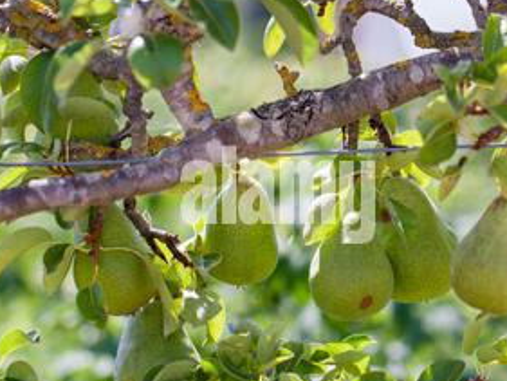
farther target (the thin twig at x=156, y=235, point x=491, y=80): The thin twig at x=156, y=235
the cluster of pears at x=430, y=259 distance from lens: 1.53 meters
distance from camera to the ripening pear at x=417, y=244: 1.54 meters
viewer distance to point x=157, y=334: 1.59 meters
